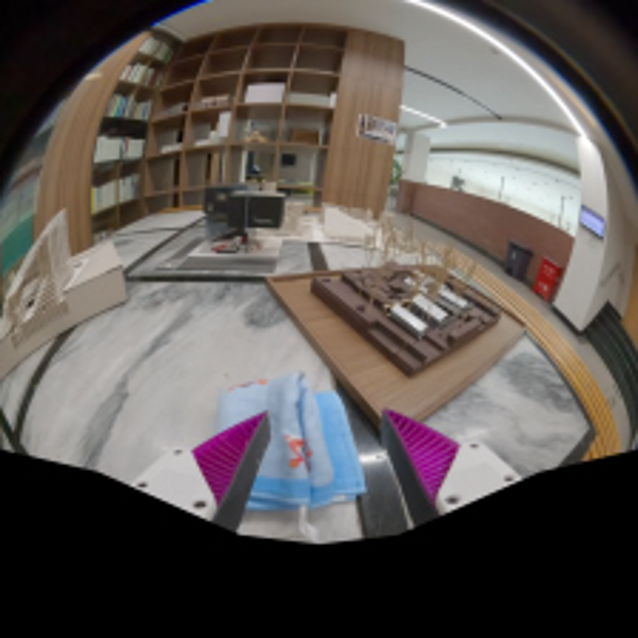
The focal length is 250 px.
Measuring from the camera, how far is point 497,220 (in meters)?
3.468

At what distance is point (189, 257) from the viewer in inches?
26.05

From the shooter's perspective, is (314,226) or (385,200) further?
(385,200)

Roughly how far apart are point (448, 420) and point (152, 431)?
1.246ft

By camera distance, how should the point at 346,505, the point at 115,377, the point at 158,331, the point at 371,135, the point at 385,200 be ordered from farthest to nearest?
the point at 385,200 → the point at 371,135 → the point at 158,331 → the point at 115,377 → the point at 346,505

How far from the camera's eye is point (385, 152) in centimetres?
220.7

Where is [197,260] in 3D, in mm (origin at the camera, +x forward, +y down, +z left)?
(644, -166, 349)

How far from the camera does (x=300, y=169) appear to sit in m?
5.743

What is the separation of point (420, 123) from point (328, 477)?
25.426 feet

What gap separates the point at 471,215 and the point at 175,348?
5.486 m

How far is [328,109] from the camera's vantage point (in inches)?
77.79

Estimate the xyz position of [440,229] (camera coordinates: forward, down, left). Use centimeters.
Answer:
(513.0, -210.3, -284.6)

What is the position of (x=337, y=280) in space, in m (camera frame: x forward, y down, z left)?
(0.548, -0.084, -0.040)

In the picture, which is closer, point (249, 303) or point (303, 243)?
point (249, 303)

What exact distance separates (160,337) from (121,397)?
141mm

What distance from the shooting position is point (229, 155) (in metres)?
2.227

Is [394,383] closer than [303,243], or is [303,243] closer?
[394,383]

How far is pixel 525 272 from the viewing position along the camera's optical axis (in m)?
2.843

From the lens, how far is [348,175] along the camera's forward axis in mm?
2331

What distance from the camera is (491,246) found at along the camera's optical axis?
146.57 inches

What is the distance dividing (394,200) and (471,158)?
8.776 feet

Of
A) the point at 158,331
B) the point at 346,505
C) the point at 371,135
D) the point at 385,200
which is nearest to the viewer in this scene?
the point at 346,505

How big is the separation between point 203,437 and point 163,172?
369.1cm
